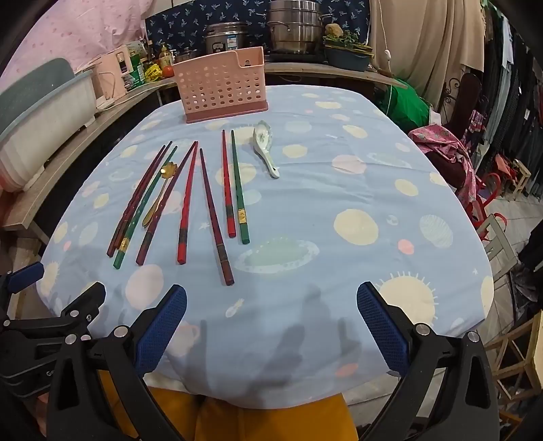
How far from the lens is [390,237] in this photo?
0.19 meters

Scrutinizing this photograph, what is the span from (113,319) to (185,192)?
0.17 metres

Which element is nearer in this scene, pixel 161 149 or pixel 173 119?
pixel 161 149

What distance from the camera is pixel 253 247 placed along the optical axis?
0.19 meters

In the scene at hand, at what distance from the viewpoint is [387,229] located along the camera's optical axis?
194 mm

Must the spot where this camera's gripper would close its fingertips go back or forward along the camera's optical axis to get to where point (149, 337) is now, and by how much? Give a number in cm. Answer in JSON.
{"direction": "back", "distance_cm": 6.4}

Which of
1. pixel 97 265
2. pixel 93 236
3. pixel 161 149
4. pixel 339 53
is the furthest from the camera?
pixel 339 53

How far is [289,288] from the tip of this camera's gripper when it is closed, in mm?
40

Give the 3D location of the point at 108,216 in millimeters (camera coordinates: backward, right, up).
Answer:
(-232, -234, 16)

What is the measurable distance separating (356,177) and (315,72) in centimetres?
70.8

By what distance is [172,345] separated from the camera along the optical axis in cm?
13.6

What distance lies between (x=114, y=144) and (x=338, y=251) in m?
0.83

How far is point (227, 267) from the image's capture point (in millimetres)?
177

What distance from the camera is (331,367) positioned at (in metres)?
0.12

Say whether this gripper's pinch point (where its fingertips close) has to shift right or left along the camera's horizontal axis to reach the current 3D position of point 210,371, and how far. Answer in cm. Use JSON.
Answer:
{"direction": "left", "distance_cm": 4.7}

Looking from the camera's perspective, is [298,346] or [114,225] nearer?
[298,346]

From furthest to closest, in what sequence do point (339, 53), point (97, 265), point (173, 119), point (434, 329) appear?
point (339, 53) > point (173, 119) > point (97, 265) > point (434, 329)

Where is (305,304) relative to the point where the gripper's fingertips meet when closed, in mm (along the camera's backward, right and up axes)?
(-27, 24, -24)

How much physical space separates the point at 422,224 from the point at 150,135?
1.719ft

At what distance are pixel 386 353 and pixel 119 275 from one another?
0.24 metres

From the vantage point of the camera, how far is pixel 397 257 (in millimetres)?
174

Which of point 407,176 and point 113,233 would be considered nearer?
point 113,233

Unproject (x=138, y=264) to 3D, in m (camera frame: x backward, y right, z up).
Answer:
(-0.182, -0.138, -0.037)

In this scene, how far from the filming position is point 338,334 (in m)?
0.14

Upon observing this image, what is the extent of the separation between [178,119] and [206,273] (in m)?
0.42

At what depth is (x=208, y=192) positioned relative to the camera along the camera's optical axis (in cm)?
24.0

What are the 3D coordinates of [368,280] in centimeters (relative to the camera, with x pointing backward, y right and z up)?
(-16.4, 8.1, -4.5)
